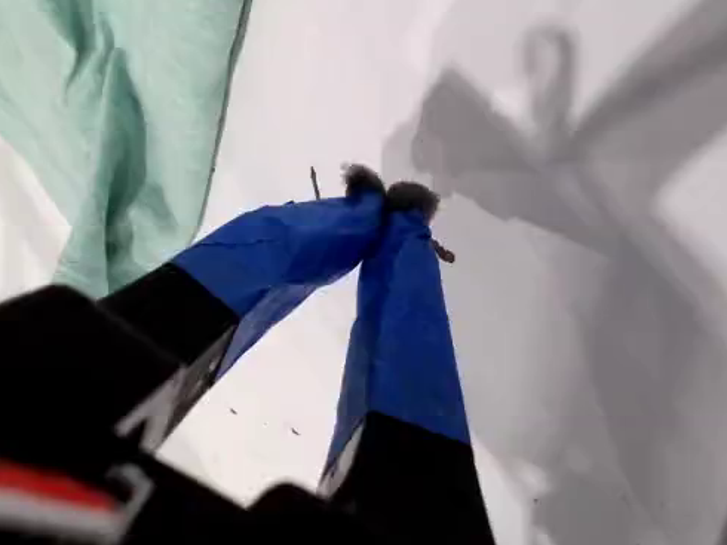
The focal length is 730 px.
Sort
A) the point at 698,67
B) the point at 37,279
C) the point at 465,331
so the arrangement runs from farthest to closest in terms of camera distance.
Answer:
the point at 37,279 → the point at 465,331 → the point at 698,67

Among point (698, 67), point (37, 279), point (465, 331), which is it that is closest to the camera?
point (698, 67)

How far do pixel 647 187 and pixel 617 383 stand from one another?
0.045m

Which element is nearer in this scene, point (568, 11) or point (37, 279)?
point (568, 11)

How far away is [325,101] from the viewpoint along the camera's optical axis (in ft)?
0.688

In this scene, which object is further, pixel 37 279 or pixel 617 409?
pixel 37 279

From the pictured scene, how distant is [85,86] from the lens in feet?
0.930

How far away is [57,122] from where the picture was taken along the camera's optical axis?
0.313 meters

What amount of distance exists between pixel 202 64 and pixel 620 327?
0.506ft

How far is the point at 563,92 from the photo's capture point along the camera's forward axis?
157 millimetres

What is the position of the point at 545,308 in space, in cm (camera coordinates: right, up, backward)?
(4.3, -0.8, -17.2)

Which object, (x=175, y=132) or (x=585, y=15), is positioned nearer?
(x=585, y=15)

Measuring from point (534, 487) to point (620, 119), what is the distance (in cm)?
9.5

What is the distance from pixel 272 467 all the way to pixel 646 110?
0.190 m

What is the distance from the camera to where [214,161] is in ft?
0.846

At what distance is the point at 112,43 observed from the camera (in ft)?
0.888

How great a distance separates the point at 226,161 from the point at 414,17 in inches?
3.81

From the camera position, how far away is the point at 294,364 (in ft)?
0.819

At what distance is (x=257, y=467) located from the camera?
0.925ft

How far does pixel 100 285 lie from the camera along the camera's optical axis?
0.280m

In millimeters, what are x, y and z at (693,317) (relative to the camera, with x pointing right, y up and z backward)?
(67, -9, -148)

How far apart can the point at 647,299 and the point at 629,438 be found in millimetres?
34

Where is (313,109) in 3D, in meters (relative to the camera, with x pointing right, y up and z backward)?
(-0.015, 0.048, -0.214)
